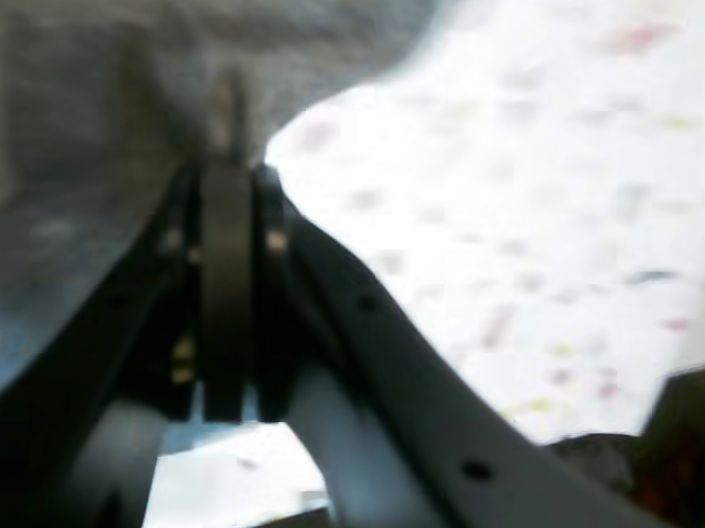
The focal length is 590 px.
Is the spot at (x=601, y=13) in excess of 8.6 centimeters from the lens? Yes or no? yes
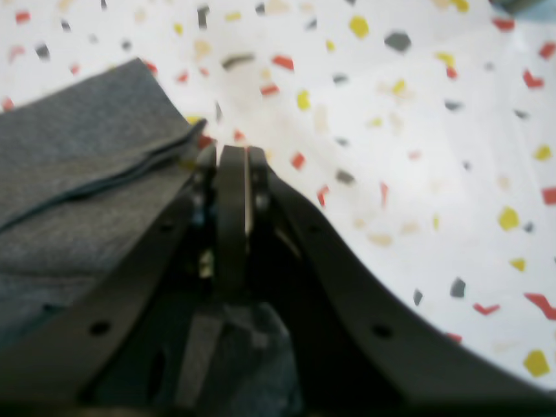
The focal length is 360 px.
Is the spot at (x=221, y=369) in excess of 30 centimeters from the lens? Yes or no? no
